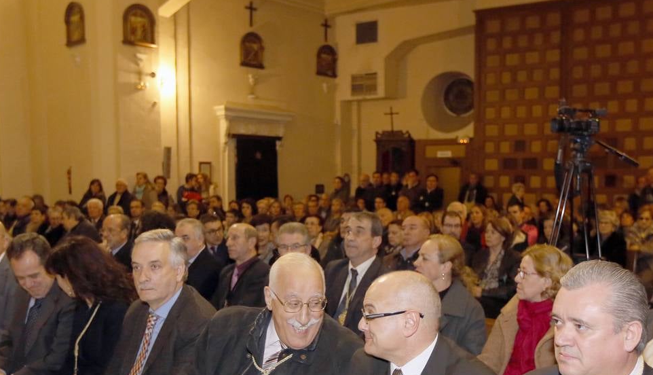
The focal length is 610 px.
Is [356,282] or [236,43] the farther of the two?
[236,43]

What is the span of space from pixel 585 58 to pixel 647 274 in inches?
271

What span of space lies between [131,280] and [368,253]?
1.45 m

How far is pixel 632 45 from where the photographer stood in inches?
427

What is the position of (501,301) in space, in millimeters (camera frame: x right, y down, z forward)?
(1410, 921, 4975)

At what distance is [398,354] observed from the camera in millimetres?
1795

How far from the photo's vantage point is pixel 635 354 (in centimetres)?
146

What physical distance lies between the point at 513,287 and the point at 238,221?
203 inches

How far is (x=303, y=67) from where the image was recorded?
45.8 ft

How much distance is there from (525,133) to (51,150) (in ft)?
29.1

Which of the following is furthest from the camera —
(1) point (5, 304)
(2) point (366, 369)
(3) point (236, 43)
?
(3) point (236, 43)

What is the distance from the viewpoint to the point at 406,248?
448cm

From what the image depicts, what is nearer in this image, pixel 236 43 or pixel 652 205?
pixel 652 205

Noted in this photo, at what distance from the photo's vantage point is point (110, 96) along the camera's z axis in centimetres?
1000

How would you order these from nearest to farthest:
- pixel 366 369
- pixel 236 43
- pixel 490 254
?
pixel 366 369 → pixel 490 254 → pixel 236 43

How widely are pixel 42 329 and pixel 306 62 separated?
11724 mm

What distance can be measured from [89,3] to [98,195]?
318cm

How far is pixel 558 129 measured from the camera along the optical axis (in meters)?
3.78

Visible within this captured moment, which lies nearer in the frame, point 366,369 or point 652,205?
point 366,369

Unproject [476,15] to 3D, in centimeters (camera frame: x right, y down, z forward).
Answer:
(290, -333, 1233)

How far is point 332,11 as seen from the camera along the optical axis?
14.2m

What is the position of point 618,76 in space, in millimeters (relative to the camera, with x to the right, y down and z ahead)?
(5014, -1898, 10968)

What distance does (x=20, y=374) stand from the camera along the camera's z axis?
2791mm
